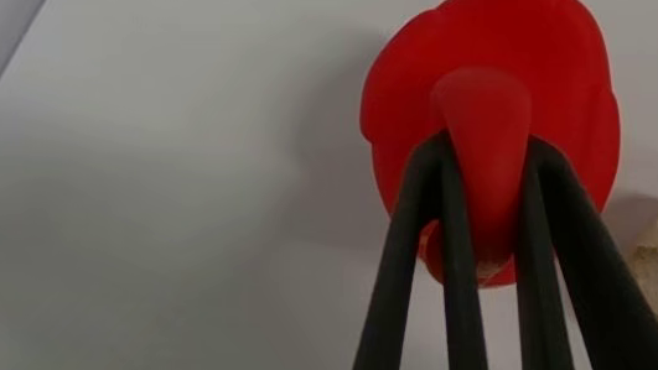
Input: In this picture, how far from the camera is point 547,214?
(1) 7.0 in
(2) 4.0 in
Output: 2
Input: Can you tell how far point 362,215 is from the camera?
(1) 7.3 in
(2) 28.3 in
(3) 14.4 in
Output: 1
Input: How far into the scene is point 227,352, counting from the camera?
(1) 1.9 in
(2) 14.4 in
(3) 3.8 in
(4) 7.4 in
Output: 4
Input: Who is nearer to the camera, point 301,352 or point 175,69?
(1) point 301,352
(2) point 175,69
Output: 1
